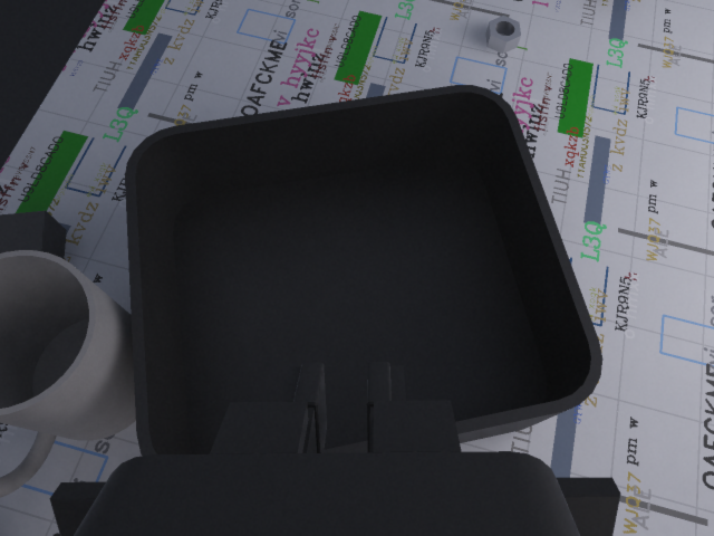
The mug located at (19, 354) appears at a camera distance of 35 centimeters.
The block located at (29, 233) appears at a camera distance of 38 centimeters.
The point at (88, 103) appears at a camera distance of 45 centimeters.
